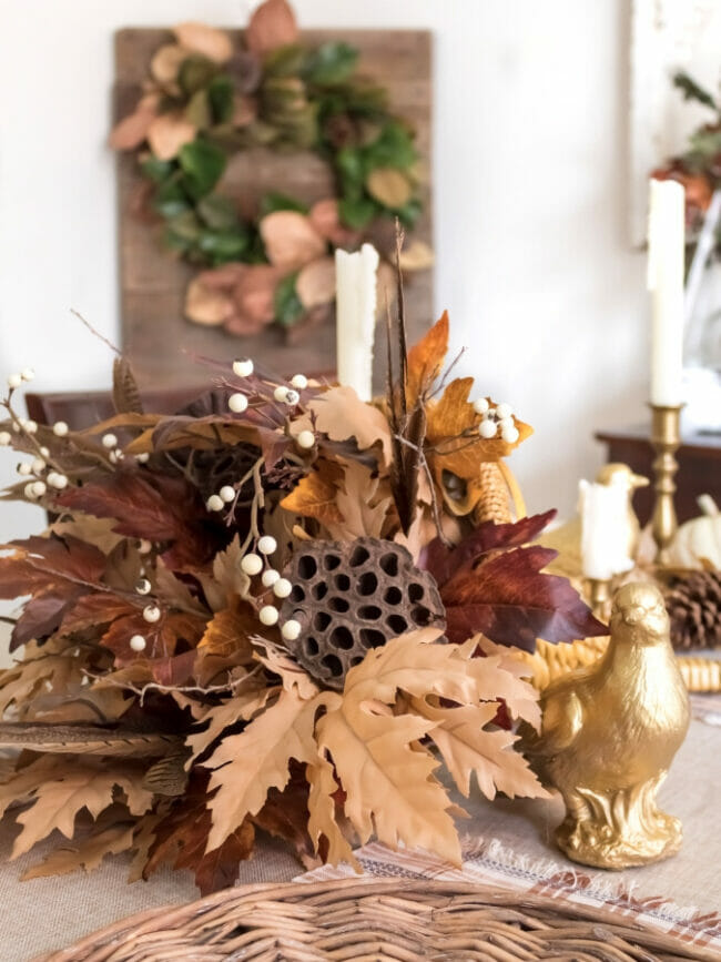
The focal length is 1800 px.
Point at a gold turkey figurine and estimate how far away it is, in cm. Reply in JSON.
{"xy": [617, 740], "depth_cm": 103.6}
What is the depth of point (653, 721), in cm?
103.3
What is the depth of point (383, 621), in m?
1.008
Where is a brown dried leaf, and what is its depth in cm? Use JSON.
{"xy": [260, 760], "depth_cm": 96.1}
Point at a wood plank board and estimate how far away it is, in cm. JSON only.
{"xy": [247, 181], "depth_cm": 277.9}
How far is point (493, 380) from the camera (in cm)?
291.5
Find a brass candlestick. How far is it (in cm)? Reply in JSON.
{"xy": [664, 475], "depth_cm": 150.3}
